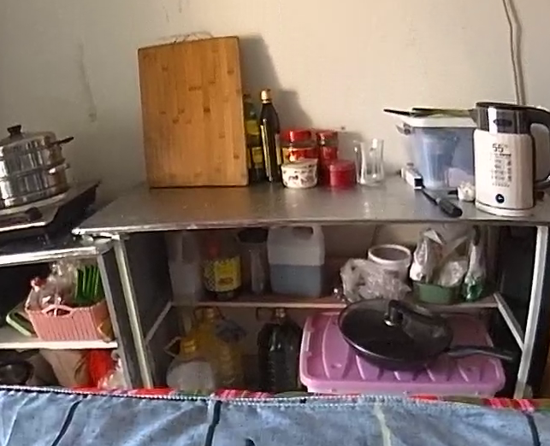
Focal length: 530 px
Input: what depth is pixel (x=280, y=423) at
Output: 48.8 cm
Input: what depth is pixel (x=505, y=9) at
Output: 140.1 cm
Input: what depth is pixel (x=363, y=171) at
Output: 145.7 cm
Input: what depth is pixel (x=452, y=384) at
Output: 119.4 cm
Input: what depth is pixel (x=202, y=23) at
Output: 151.3 cm
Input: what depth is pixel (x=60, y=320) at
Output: 127.0 cm
